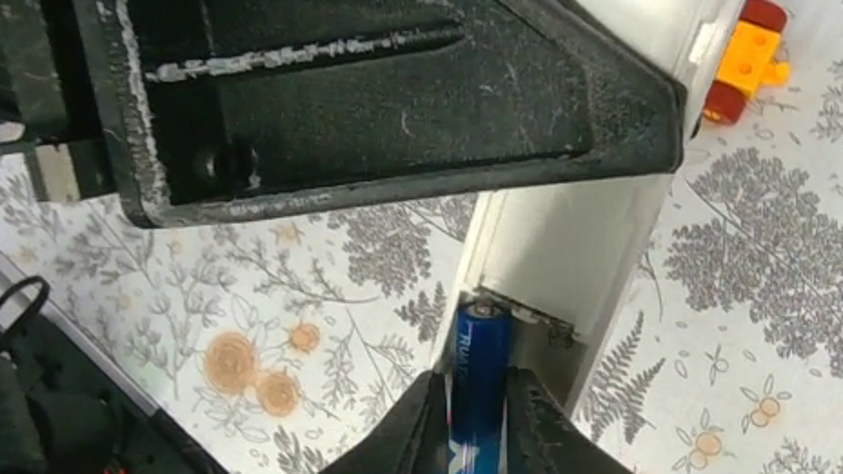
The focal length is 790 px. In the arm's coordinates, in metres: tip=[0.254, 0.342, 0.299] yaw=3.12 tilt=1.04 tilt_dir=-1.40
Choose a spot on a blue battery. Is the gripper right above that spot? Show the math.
Blue battery: at (485, 329)
Going straight down, the gripper lands at: (475, 384)
Gap right in the image ~ 0.007 m
Gap up in the image ~ 0.009 m
Image right, in the arm's axes = (cos(yaw), sin(yaw)) = (cos(3.12), sin(3.12)) = (-1.000, 0.022)
Image up, in the arm's axes = (-sin(yaw), cos(yaw)) = (-0.022, -1.000)
Move = gap right * image right + gap up * image up = 0.007 * (-1.000, 0.022) + 0.009 * (-0.022, -1.000) = (-0.007, -0.009) m
Goal = tip + move = (0.254, 0.342) + (-0.007, -0.009) = (0.247, 0.333) m
Length of the move = sqrt((-0.007)**2 + (-0.009)**2) = 0.011 m
Lined up (within 0.02 m)? 0.011 < 0.02, so yes
